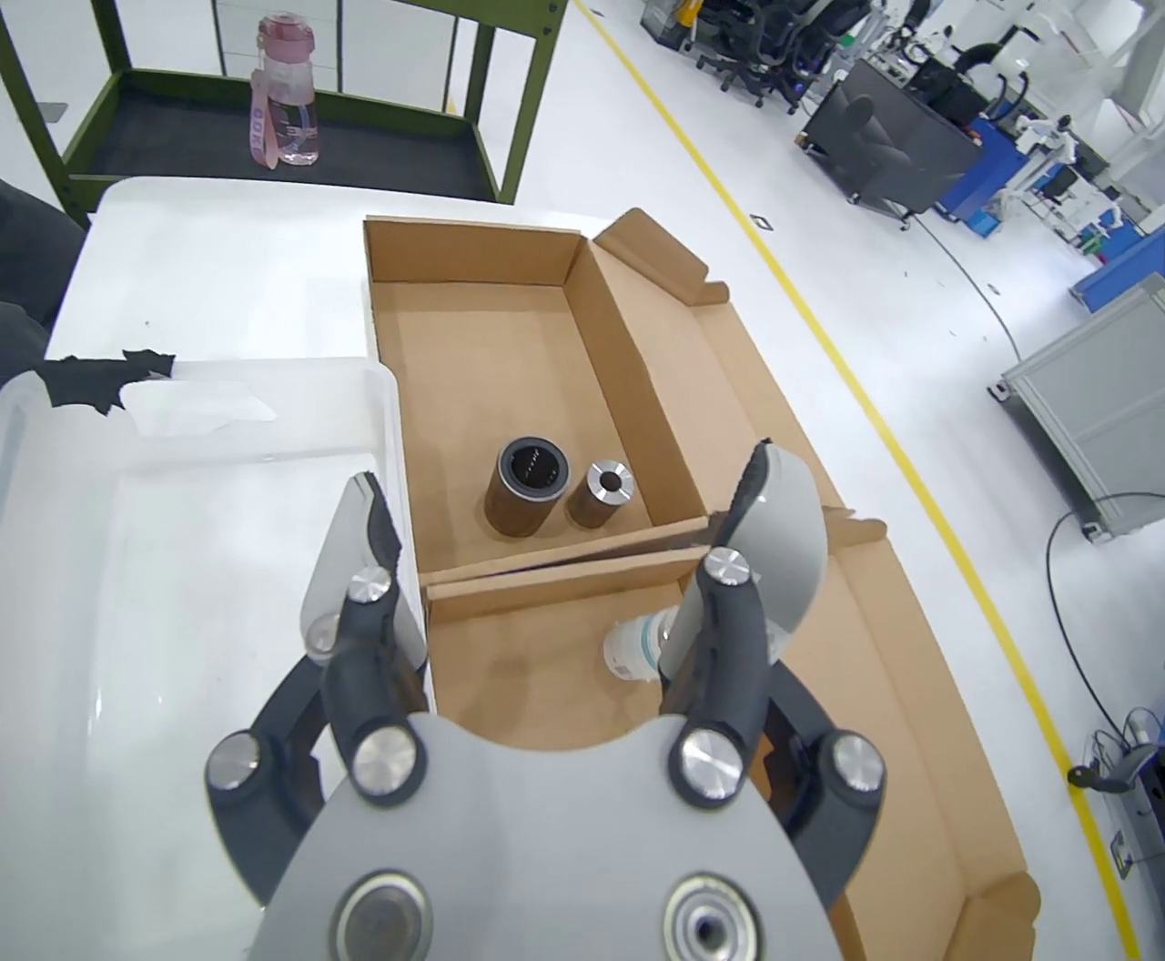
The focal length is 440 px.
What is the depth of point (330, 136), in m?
0.800
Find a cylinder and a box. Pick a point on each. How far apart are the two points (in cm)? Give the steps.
Cylinder: at (531, 471), depth ≈ 31.6 cm
Box: at (641, 355), depth ≈ 38.3 cm
Difference across the image ≈ 13.5 cm
Depth difference = 38.3 - 31.6 = 6.7 cm
Distance = √(difference across the image² + depth difference²) = √(13.5² + 6.7²) = 15.1 cm
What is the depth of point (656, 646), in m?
0.246
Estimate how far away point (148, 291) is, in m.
0.350
